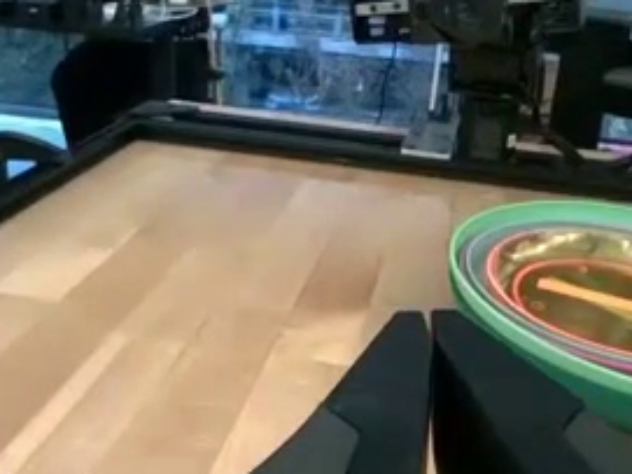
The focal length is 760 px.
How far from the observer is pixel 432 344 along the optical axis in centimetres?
9.2

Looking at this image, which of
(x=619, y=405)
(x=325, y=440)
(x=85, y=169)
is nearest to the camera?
(x=325, y=440)

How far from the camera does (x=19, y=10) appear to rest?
6.778ft

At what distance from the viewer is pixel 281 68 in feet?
10.686

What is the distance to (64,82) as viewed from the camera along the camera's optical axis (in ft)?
7.929

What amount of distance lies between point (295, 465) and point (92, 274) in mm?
477

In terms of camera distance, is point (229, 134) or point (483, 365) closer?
point (483, 365)

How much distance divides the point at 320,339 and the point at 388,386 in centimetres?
38.5

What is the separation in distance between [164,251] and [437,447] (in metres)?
0.483

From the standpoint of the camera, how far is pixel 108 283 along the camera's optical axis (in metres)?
0.508

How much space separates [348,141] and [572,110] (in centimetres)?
42.6

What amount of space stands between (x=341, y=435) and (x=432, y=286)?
1.549ft

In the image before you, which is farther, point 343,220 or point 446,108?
point 446,108

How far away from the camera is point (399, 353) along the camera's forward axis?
88 millimetres

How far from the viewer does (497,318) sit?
16.09 inches

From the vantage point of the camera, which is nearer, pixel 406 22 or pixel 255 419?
pixel 255 419

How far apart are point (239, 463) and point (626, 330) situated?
0.766ft

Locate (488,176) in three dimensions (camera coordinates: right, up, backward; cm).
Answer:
(17.1, 6.0, -74.0)

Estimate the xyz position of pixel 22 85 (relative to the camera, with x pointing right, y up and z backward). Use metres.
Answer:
(-1.378, 0.716, -3.584)

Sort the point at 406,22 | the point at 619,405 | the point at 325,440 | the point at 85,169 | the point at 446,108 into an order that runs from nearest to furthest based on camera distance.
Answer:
the point at 325,440 < the point at 619,405 < the point at 406,22 < the point at 85,169 < the point at 446,108

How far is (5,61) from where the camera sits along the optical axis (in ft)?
11.650

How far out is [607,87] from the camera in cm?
100.7

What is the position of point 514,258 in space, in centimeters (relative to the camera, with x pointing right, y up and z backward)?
(12.7, -1.3, -48.0)
